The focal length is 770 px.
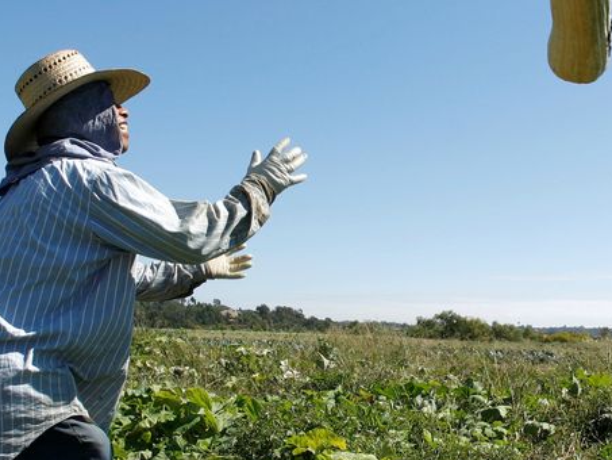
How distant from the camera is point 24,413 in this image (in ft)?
6.96

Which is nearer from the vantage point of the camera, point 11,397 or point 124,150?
point 11,397

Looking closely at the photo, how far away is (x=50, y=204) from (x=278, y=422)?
8.15 ft

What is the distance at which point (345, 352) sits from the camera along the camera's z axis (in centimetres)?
938

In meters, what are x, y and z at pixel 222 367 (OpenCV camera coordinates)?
(-0.82, 1.44, 8.27)

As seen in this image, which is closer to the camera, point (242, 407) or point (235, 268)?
point (235, 268)

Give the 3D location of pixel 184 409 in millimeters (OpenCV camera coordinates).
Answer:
(-696, 1082, 4806)

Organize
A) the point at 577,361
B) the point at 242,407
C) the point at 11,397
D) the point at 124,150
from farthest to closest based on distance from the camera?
the point at 577,361
the point at 242,407
the point at 124,150
the point at 11,397

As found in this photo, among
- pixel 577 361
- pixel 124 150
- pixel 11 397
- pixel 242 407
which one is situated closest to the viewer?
pixel 11 397

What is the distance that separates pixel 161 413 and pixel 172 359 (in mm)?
4226

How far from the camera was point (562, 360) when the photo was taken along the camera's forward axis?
369 inches

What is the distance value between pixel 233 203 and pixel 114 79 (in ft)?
2.22

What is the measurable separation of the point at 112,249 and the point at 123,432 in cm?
254

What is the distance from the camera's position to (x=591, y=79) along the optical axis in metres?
1.98

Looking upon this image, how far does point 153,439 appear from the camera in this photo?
4.67m

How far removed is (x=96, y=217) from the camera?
2307 millimetres

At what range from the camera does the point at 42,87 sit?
2702 mm

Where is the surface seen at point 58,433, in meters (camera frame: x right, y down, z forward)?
(-0.64, 0.55, 2.20)

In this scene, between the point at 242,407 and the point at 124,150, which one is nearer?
the point at 124,150

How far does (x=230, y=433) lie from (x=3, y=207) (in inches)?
99.8

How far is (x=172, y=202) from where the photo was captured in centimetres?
249

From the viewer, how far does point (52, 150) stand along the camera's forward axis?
8.23 ft

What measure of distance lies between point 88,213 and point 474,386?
4.73 metres
